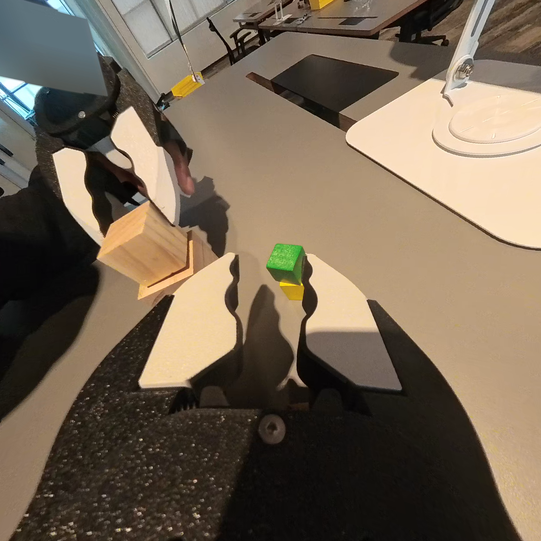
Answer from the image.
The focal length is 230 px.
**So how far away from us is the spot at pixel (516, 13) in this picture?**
90.6 in

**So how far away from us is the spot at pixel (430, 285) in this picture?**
5.9 in

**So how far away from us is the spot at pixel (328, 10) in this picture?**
90.3 in

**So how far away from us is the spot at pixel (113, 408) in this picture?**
2.2 in

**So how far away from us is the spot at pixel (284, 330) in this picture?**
6.8 in

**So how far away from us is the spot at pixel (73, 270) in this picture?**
13.5 in

